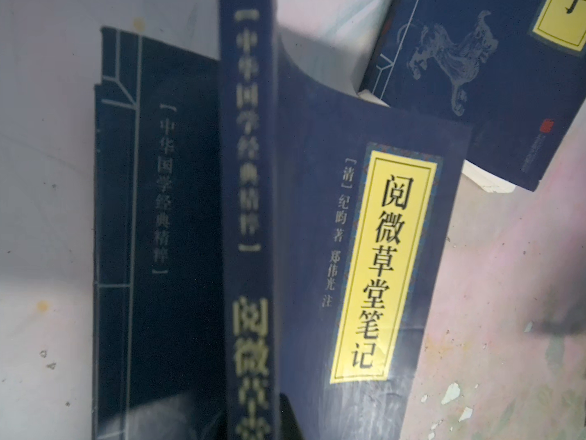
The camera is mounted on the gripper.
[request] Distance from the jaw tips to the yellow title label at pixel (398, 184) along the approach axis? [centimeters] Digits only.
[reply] 4
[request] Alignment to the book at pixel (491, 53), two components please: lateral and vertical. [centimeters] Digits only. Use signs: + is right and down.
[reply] [14, -11]
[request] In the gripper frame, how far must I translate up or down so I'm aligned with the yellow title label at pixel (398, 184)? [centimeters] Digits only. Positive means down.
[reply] -6
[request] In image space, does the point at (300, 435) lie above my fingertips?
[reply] no
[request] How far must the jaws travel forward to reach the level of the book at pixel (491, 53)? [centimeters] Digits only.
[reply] 12
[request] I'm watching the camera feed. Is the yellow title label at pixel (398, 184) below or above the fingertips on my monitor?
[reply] above
